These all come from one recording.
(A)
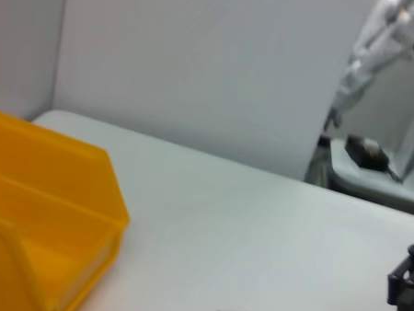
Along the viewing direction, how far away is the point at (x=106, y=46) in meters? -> 0.80 m.
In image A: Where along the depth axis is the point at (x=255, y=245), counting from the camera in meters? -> 0.63 m.
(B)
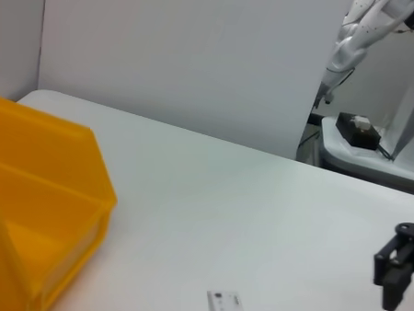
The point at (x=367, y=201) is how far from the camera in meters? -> 0.73 m.
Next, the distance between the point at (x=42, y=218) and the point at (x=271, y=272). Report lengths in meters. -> 0.23 m.
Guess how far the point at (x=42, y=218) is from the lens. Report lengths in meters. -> 0.51 m.
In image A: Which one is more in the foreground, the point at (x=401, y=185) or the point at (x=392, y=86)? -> The point at (x=401, y=185).
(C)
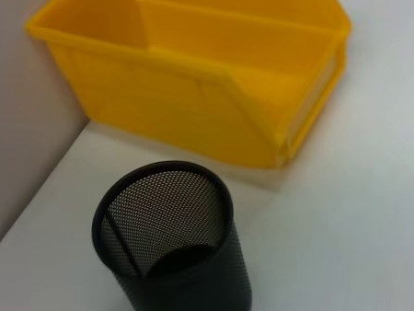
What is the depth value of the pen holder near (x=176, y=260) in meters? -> 0.41 m.
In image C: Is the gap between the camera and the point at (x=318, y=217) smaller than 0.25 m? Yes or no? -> No.
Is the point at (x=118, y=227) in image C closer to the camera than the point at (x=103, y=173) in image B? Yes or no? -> Yes.
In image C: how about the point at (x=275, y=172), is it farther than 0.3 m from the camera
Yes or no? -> Yes.
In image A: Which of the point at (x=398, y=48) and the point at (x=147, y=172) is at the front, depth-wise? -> The point at (x=147, y=172).
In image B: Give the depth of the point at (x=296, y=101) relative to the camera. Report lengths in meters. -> 0.80 m.
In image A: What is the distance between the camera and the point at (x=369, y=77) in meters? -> 1.86 m.
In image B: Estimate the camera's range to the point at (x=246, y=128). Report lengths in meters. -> 0.83 m.
